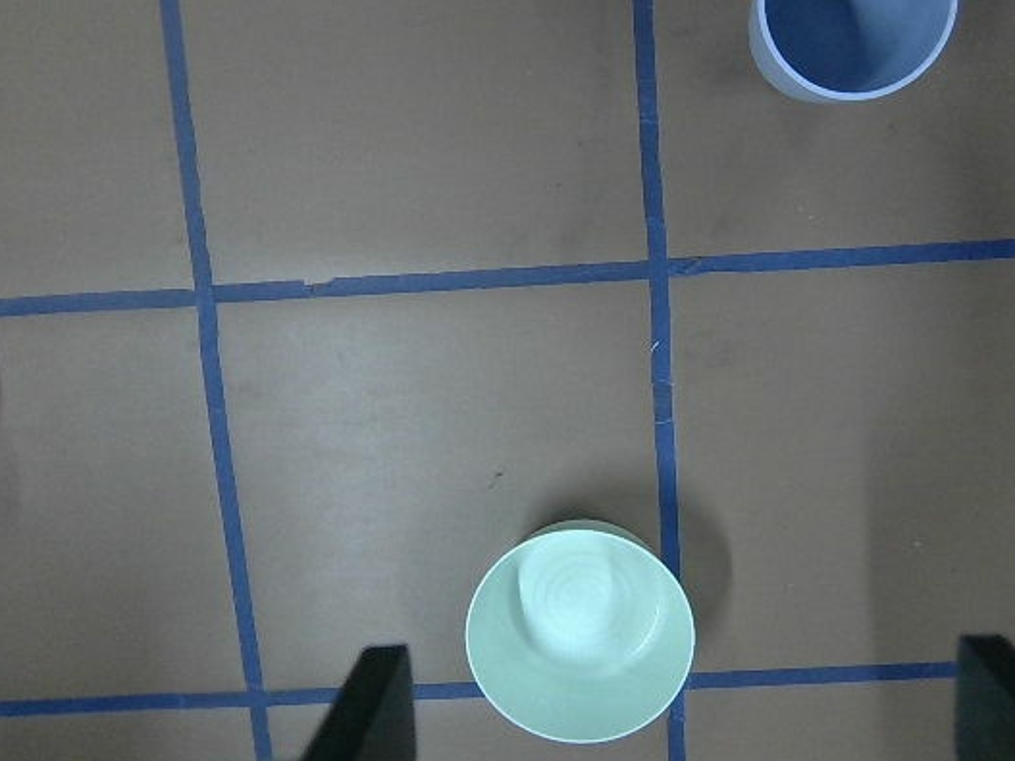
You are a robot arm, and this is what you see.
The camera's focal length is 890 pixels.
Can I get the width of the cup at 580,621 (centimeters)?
11.7
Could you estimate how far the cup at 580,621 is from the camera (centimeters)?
50.8
